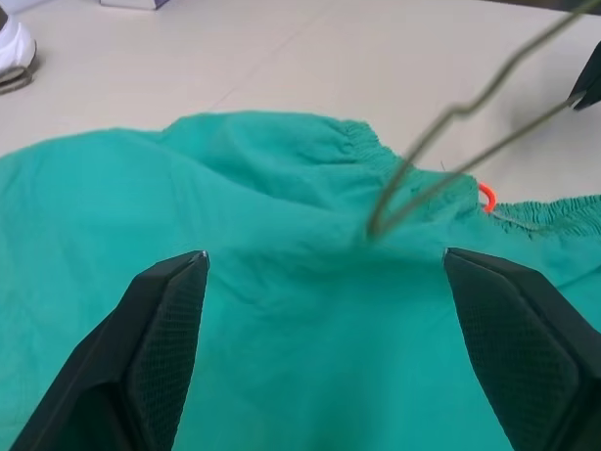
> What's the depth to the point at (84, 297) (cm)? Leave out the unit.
20.4
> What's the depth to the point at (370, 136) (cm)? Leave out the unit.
28.9
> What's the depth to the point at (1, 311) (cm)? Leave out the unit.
20.3
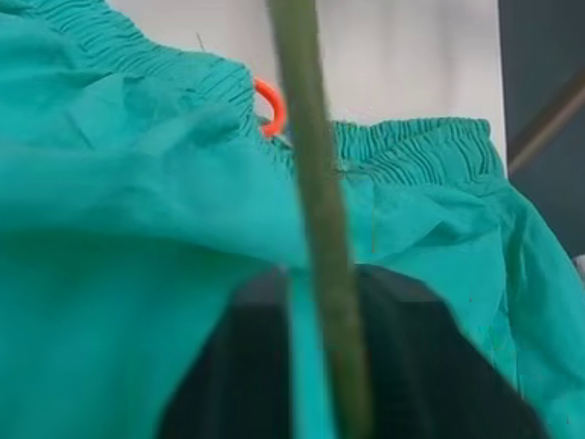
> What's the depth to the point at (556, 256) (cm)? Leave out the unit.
21.5
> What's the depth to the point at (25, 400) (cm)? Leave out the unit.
14.2
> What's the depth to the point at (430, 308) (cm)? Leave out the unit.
7.7
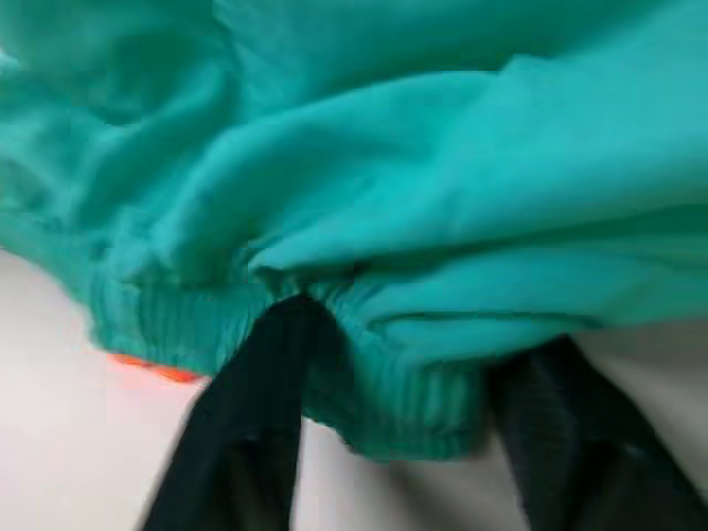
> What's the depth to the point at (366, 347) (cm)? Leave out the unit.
8.2
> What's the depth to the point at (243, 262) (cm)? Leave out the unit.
9.5
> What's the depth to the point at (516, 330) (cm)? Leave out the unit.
6.3
